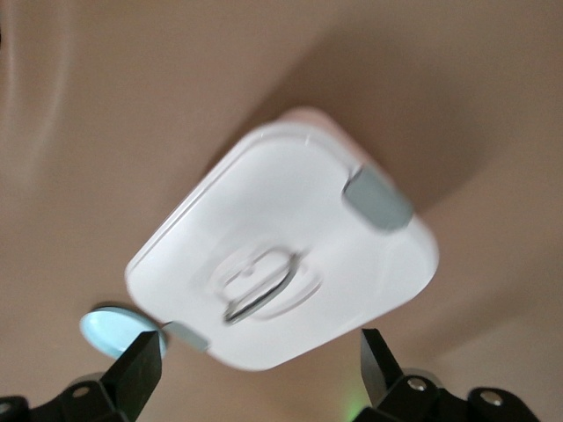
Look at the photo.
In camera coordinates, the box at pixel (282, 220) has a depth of 319 mm.
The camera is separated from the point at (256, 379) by 767 mm.
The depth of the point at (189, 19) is 375 mm.
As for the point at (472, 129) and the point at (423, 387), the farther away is the point at (472, 129).
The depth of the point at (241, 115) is 427 mm.
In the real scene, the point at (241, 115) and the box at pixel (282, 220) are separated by 176 mm, point to point.
